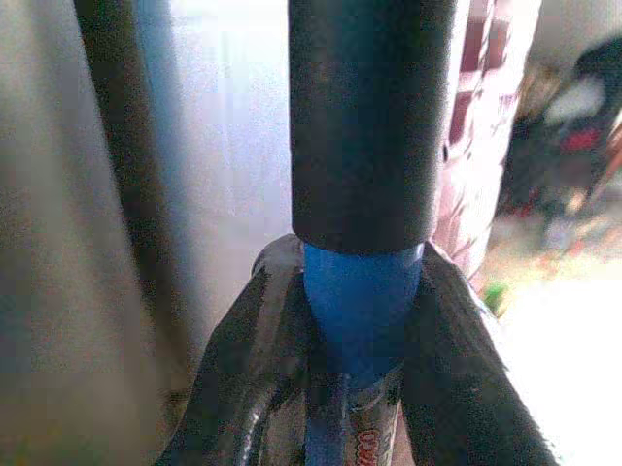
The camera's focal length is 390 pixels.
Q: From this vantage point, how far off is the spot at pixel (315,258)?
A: 6.6 centimetres
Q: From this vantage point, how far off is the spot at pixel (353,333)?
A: 6.9 centimetres
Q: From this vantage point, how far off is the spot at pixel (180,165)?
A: 52.6 centimetres
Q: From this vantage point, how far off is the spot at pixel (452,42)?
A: 5.6 centimetres
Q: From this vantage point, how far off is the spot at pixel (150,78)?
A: 48.7 centimetres
